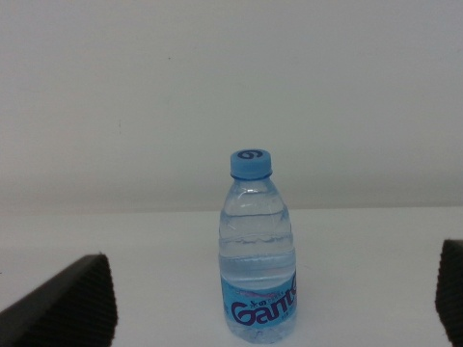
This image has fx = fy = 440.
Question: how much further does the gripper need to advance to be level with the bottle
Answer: The bottle is 7.6 in ahead.

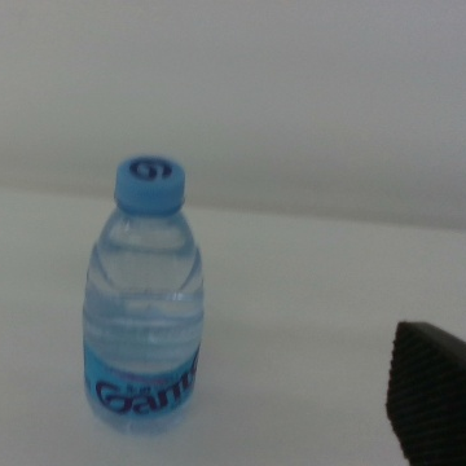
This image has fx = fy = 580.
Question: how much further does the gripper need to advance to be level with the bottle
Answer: The bottle is 5.8 in ahead.

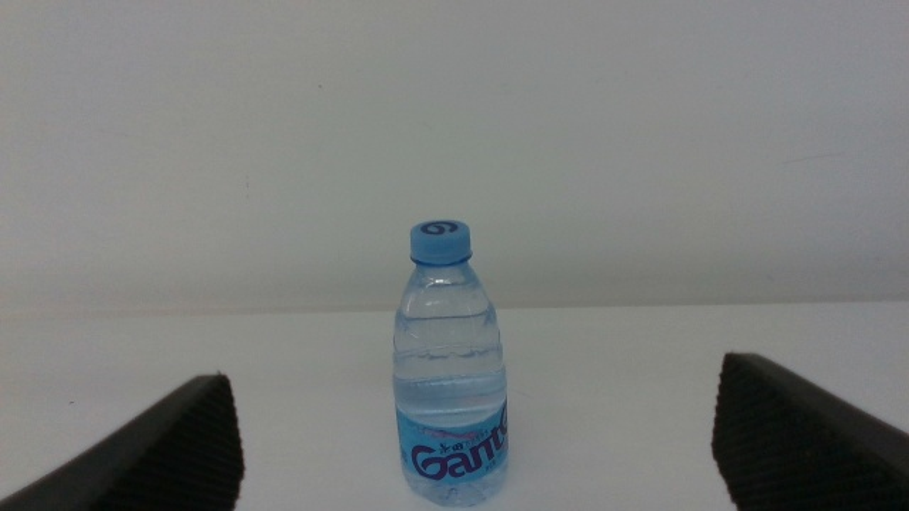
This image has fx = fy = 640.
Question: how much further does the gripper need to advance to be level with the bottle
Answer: The bottle is 7.6 in ahead.

